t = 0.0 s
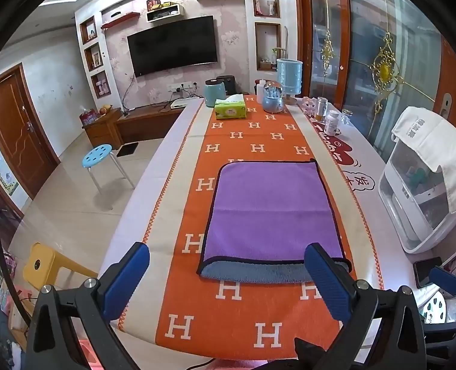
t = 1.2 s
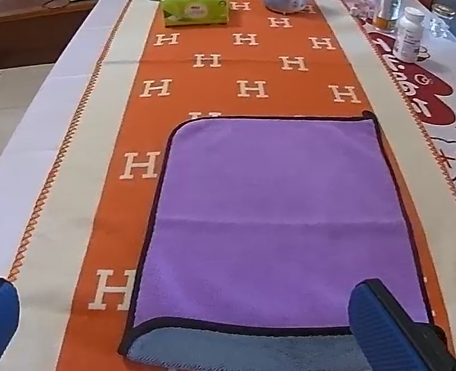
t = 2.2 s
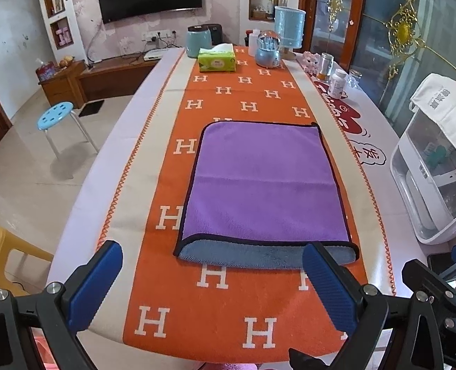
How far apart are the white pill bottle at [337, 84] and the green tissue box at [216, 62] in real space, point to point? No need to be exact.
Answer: ~426 mm.
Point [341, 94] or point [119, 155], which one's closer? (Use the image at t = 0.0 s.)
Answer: Point [341, 94].
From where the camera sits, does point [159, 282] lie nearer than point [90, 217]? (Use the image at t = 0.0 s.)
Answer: Yes.
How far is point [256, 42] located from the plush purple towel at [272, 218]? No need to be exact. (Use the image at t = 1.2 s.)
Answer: ~419 mm.
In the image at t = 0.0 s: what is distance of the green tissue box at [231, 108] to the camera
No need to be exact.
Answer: ~746 mm.
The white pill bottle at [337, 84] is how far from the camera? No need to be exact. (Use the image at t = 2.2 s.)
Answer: ~598 mm.
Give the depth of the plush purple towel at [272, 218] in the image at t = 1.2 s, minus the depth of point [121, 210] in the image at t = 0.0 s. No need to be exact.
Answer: -1006 mm.
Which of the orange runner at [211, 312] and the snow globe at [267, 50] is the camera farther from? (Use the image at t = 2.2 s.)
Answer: The snow globe.
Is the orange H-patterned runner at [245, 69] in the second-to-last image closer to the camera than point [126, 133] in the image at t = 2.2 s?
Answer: No.
